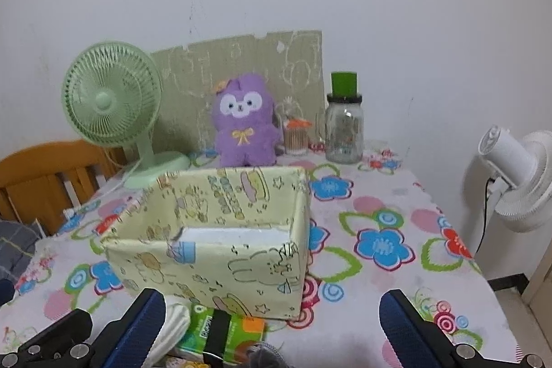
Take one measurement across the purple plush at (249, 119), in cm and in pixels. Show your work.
Physical size: about 12.8 cm
Opposite edges: (213, 124), (272, 117)
Size in the image = sqrt((272 - 213)^2 + (124 - 117)^2) = 59 px
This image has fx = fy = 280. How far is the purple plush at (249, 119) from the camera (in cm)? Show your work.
Depth = focal length * physical size / size in the image = 280 * 12.8 / 59 = 60.7 cm
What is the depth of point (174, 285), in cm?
25.9
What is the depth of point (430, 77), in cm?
56.3
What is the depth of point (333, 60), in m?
0.572
